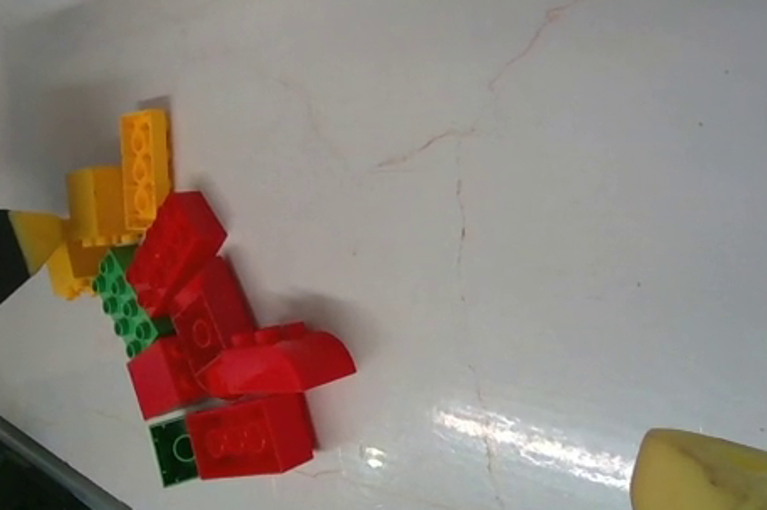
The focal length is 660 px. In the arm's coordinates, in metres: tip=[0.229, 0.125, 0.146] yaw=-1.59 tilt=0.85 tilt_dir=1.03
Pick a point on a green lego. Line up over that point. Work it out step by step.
Green lego: at (172, 440)
Where the gripper would land: (640, 314)
Error right in the picture ≈ -0.212 m
Error up in the picture ≈ -0.096 m
Picture right, in the arm's axes = (cos(yaw), sin(yaw)) = (cos(-1.59), sin(-1.59)) = (-0.019, -1.000)
Picture up, in the arm's axes = (-sin(yaw), cos(yaw)) = (1.000, -0.019)
Move = error right * picture right + error up * picture up = -0.212 * (-0.019, -1.000) + (-0.096) * (1.000, -0.019) = (-0.092, 0.214) m
Target = tip + move = (0.229, 0.125) + (-0.092, 0.214) = (0.137, 0.339) m
Distance to move = sqrt((-0.092)^2 + 0.214^2) = 0.233 m
Lined up before moving (within 0.02 m)? 0.233 >= 0.02, so no
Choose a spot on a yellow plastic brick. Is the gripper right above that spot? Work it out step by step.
Yellow plastic brick: at (145, 130)
Where the gripper would land: (640, 314)
Error right in the picture ≈ -0.248 m
Error up in the picture ≈ 0.061 m
Picture right, in the arm's axes = (cos(yaw), sin(yaw)) = (cos(-1.59), sin(-1.59)) = (-0.019, -1.000)
Picture up, in the arm's axes = (-sin(yaw), cos(yaw)) = (1.000, -0.019)
Move = error right * picture right + error up * picture up = -0.248 * (-0.019, -1.000) + 0.061 * (1.000, -0.019) = (0.066, 0.247) m
Target = tip + move = (0.229, 0.125) + (0.066, 0.247) = (0.295, 0.372) m
Distance to move = sqrt(0.066^2 + 0.247^2) = 0.256 m
Lined up (within 0.02 m)? 0.256 >= 0.02, so no
